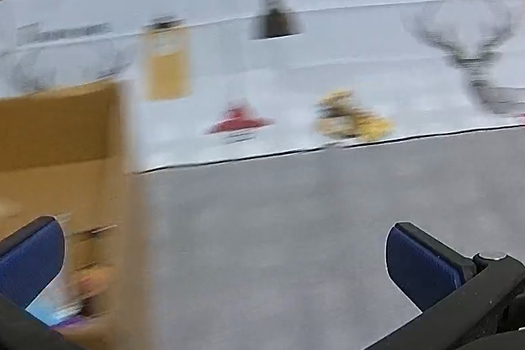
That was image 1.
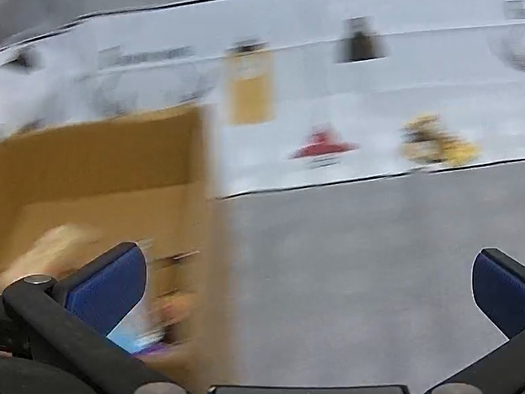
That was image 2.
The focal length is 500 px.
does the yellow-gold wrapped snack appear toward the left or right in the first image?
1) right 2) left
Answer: 1
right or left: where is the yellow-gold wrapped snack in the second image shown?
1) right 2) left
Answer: 1
